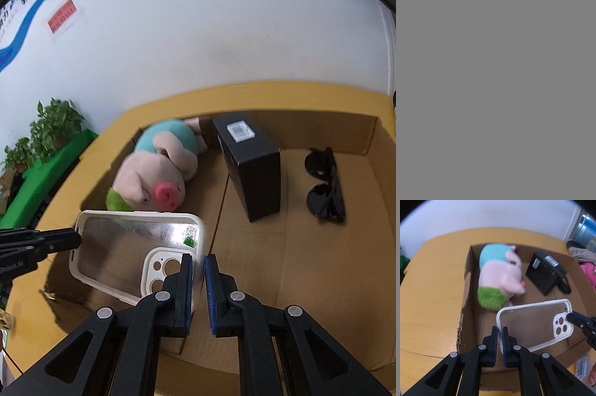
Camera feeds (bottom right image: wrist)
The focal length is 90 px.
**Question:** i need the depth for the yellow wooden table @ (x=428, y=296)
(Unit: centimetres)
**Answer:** 23.8 cm

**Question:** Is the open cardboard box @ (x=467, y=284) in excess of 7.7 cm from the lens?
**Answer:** Yep

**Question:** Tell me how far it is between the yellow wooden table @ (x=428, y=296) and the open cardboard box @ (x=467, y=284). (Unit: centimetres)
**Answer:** 18.7 cm

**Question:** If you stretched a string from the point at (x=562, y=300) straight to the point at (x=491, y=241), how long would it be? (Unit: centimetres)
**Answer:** 44.1 cm

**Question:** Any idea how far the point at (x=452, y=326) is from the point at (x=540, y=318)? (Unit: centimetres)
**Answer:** 22.3 cm

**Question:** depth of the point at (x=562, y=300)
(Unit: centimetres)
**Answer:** 14.2 cm

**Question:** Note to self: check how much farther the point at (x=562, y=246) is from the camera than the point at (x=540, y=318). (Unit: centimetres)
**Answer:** 33.0 cm

